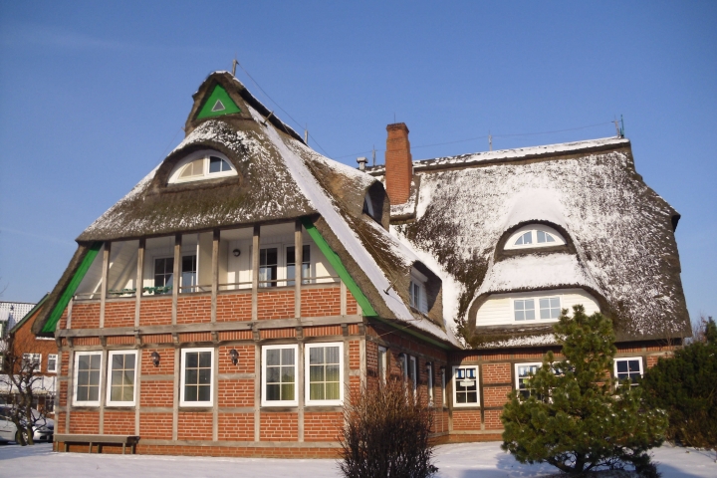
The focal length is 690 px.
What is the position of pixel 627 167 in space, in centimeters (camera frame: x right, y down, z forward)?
(929, -245, 2391)

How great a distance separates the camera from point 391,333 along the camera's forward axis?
16.6 meters

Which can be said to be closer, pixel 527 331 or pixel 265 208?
pixel 265 208

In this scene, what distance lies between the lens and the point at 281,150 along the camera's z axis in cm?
1720

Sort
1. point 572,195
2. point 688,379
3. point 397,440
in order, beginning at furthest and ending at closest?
point 572,195
point 688,379
point 397,440

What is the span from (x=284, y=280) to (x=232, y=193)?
252cm

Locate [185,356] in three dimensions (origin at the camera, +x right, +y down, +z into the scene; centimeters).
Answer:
(-406, 275, 1628)

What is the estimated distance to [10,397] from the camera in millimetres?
23062

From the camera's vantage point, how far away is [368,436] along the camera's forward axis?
362 inches

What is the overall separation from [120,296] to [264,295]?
4.47m

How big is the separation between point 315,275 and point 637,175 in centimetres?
1303

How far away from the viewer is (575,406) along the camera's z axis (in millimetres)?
10508

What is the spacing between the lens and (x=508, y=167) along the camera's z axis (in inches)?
1006

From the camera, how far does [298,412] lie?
15.1 m

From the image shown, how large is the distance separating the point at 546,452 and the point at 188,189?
1052 cm

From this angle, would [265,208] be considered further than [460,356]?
No

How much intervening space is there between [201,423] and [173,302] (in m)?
2.90

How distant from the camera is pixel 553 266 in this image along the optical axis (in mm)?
21109

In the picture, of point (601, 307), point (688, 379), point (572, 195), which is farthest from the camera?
point (572, 195)

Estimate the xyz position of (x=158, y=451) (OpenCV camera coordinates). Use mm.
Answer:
(-4587, 4885, 15930)

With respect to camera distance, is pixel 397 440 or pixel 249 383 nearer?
pixel 397 440

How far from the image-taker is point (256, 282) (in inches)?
628

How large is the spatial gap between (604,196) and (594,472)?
13.6 metres
